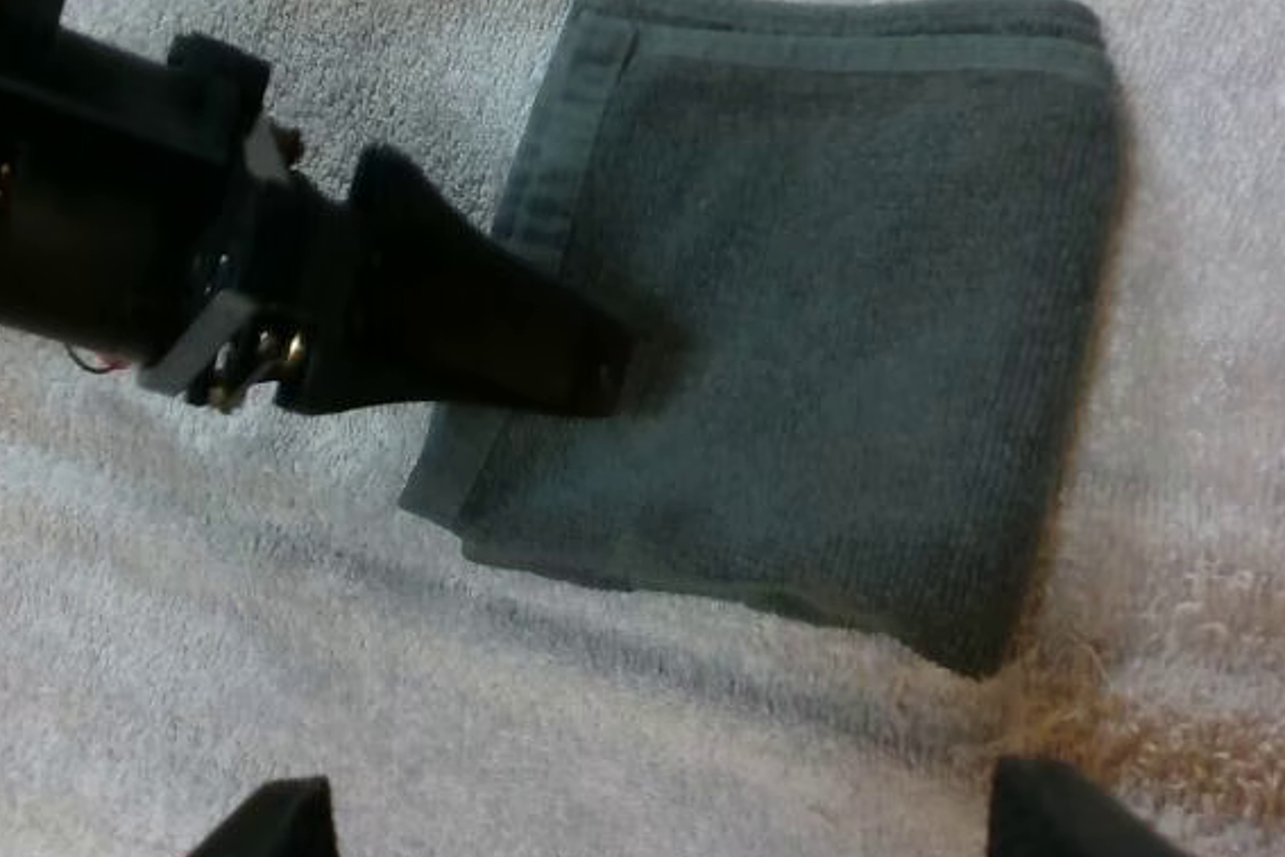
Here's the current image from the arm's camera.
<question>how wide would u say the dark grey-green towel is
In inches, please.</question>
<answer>6 inches</answer>
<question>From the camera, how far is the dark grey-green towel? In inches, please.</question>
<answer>14 inches</answer>
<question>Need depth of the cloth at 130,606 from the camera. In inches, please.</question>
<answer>16 inches</answer>
